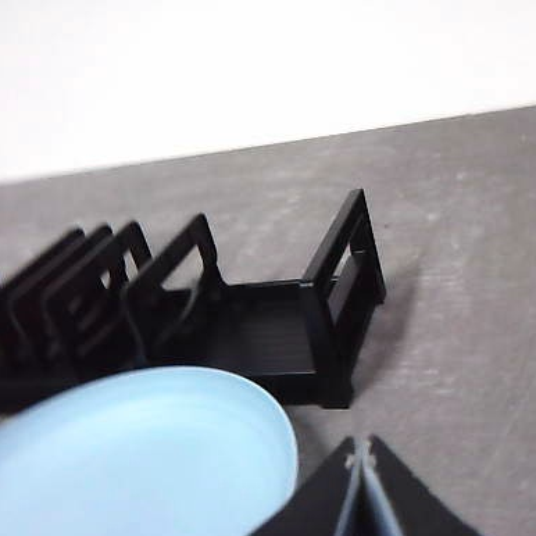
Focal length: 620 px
- State the up/down offset of the blue plate @ (103, 486) from the gripper's pointing line in the tool frame.
- down 12.3 cm
- What forward distance along the gripper's pointing direction separates the fingertips from the blue plate @ (103, 486)?
- 17.3 cm
- Is the blue plate @ (103, 486) leftward or rightward of the gripper?
- left
